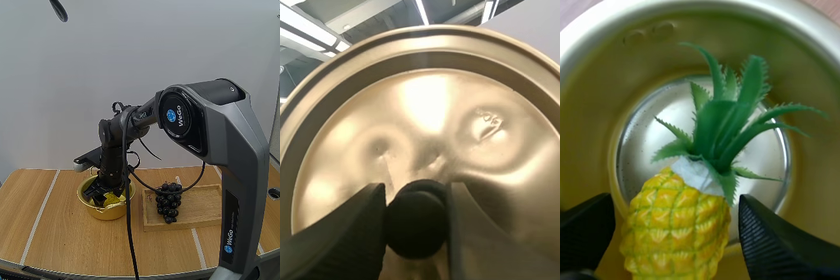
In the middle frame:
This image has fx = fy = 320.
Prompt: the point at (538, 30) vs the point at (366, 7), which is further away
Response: The point at (366, 7)

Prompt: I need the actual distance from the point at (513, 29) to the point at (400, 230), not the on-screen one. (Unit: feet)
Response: 1.5 feet

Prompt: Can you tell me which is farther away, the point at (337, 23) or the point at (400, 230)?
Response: The point at (337, 23)

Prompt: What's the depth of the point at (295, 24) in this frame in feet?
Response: 5.2 feet

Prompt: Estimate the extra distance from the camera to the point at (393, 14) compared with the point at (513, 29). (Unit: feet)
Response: 10.2 feet

